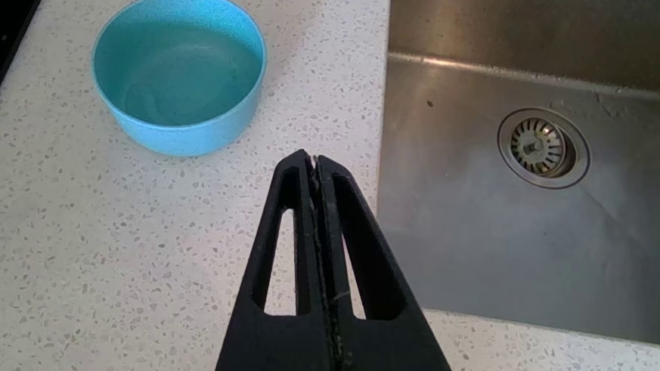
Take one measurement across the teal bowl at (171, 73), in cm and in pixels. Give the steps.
Actual span ≈ 12.3 cm
Edges: (93, 73), (264, 73)
Span in pixels = 264 − 93 = 171 px
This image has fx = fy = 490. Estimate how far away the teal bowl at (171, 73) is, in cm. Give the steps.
Distance from the camera = focal length × actual span ÷ span in pixels = 490 × 12.3 ÷ 171 = 35.2 cm
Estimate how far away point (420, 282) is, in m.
0.454
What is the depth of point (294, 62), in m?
0.402
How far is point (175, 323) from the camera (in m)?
0.314
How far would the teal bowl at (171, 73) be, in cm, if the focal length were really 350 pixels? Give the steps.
Distance from the camera = focal length × actual span ÷ span in pixels = 350 × 12.3 ÷ 171 = 25.2 cm
